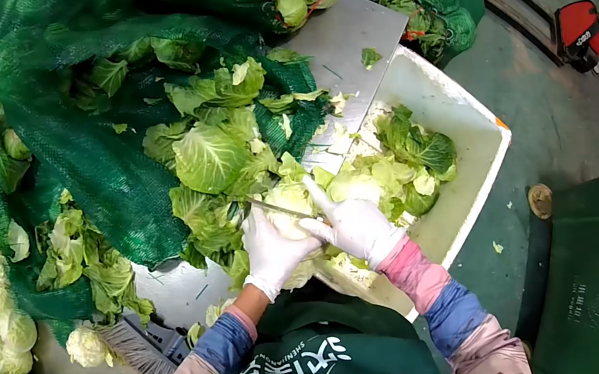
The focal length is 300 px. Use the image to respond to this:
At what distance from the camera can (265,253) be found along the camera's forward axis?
1.292ft

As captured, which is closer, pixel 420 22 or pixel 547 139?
pixel 420 22

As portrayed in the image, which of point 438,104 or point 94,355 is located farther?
point 438,104

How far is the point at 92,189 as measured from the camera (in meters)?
0.460

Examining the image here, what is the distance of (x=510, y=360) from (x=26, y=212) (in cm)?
109.2

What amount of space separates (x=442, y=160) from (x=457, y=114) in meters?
0.215

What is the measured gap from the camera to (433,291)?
1.068ft

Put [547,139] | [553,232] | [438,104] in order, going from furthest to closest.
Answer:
[547,139] → [553,232] → [438,104]

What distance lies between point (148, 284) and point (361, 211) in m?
0.475

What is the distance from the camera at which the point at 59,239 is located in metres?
0.528

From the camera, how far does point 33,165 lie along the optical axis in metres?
0.604

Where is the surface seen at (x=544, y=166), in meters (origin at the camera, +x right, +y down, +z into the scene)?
(1.581, -0.197, 1.405)

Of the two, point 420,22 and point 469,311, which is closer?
point 469,311

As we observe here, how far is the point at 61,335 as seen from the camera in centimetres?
52.5

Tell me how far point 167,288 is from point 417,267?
491 mm

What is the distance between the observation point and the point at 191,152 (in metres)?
0.542

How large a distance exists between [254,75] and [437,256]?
0.612 m

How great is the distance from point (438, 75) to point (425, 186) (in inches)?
14.75

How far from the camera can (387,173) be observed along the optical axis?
3.087ft

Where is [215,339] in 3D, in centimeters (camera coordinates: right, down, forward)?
(-10.5, 19.0, 32.4)

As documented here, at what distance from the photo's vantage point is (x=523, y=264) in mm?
1299

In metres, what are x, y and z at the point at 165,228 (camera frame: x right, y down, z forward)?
(-0.258, 0.076, 0.524)

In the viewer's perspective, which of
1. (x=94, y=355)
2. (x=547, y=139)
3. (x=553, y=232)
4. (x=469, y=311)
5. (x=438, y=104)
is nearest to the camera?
(x=469, y=311)
